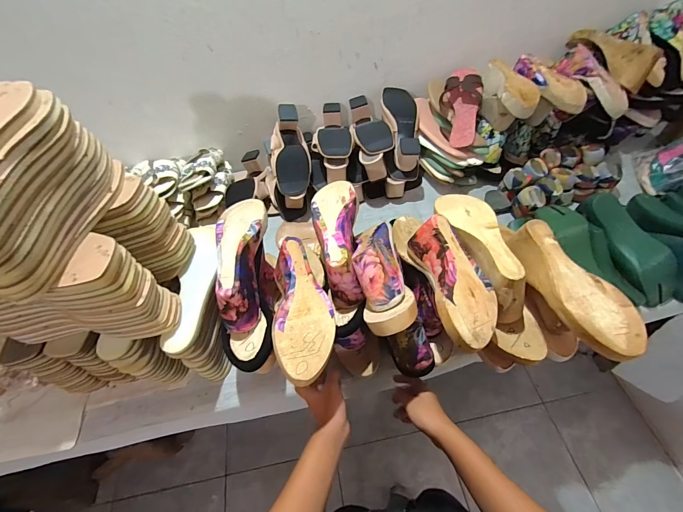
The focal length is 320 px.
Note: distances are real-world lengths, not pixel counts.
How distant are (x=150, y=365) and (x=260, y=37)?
2.444ft

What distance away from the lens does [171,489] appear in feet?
3.860

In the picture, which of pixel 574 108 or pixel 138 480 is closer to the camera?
pixel 574 108

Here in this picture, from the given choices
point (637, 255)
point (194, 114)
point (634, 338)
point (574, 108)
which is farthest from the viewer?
point (194, 114)

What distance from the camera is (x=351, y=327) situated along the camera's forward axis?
1.642ft

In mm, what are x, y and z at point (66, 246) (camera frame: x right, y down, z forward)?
(-322, -11, 373)

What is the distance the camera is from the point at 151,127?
899 mm

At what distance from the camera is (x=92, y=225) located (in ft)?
1.340

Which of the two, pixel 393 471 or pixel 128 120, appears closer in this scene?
pixel 128 120

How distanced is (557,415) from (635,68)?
1.148m

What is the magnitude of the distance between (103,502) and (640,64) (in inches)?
84.05

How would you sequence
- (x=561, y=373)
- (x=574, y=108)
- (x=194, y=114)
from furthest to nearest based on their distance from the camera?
(x=561, y=373) > (x=194, y=114) > (x=574, y=108)

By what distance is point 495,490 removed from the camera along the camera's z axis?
14.90 inches

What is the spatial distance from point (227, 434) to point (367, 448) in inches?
21.44

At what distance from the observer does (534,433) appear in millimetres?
1201

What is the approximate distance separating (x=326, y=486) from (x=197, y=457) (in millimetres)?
1104

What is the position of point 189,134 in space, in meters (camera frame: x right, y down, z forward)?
(-0.438, -0.350, 0.916)

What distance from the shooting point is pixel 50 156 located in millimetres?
346

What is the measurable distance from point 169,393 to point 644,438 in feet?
5.238

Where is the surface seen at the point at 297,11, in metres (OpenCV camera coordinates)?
(-0.099, -0.552, 0.718)

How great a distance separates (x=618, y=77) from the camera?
772 millimetres

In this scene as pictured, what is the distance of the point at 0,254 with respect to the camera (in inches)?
11.54
